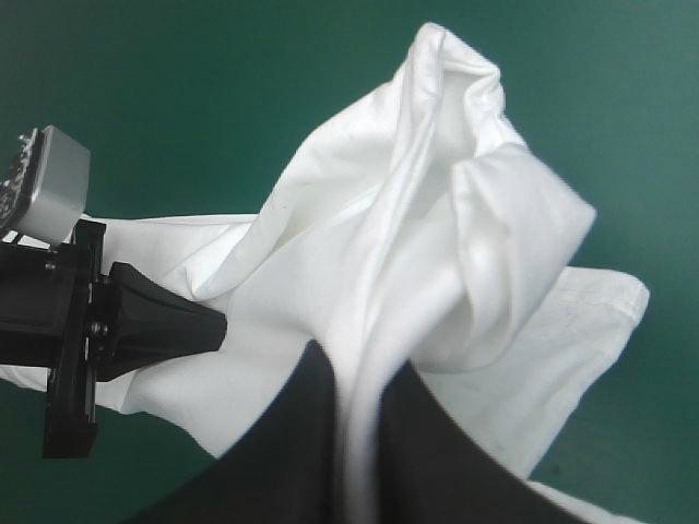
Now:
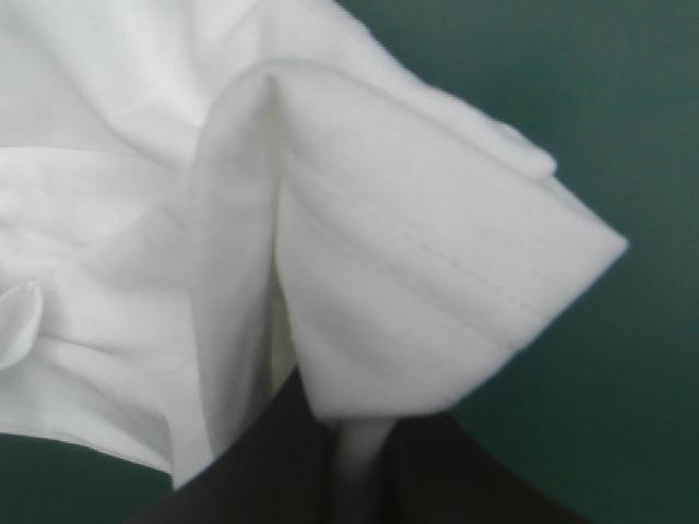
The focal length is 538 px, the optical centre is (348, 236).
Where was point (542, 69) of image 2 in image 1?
out of view
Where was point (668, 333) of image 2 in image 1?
out of view
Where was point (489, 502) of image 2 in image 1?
on the gripper
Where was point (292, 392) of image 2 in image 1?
on the gripper
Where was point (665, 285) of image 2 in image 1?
out of view
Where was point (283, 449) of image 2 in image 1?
on the gripper
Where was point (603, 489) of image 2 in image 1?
out of view
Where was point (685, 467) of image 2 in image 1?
out of view
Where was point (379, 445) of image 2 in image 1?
on the gripper
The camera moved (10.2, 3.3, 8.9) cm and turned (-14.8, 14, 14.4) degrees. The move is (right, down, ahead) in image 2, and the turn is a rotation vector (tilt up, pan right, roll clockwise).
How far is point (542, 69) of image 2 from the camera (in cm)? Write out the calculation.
In image 1: out of view, so can't triangulate
Depth by eye: about 15.3 cm
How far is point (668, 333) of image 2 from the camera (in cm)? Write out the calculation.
In image 1: out of view, so can't triangulate
Depth by eye: about 16.2 cm
